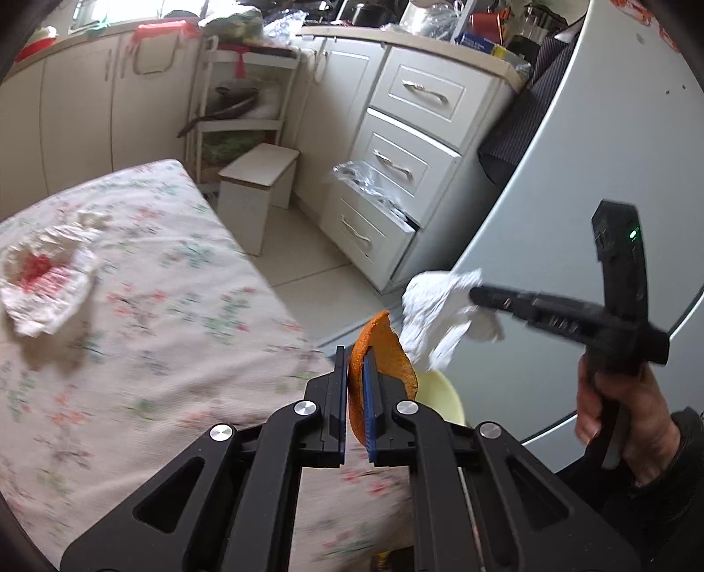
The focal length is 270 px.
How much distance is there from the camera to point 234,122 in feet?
2.68

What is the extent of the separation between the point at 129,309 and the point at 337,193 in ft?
2.41

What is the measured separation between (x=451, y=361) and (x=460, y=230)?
1.391 feet

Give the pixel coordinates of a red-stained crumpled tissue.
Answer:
(44, 276)

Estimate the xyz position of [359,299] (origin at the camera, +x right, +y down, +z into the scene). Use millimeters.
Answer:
(29, 42, 859)

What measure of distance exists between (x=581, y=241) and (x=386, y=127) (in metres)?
0.57

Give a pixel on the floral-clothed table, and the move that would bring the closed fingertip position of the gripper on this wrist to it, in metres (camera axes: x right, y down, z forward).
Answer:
(153,317), offset (-0.142, -0.012, 0.027)

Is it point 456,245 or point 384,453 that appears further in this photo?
point 456,245

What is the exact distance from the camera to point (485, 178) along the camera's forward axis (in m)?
0.64

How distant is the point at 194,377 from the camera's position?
14.2 centimetres

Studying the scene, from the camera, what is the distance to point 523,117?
435 millimetres

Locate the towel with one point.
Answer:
[441, 317]

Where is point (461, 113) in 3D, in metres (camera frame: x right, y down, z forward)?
(0.253, -0.392, 0.486)

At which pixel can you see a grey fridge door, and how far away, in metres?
[571, 185], 0.279 metres

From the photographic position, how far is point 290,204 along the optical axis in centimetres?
109.9

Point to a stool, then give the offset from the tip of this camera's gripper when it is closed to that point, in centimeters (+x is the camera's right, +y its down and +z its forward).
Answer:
(259, 185), offset (-24.9, -31.2, 55.3)

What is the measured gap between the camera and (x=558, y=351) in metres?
0.36

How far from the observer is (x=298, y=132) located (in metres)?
0.93

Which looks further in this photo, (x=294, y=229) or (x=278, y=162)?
(x=294, y=229)

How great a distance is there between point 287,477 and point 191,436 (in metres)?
0.11

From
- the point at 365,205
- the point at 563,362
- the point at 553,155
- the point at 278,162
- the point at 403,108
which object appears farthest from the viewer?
the point at 278,162

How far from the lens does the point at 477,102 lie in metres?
0.45
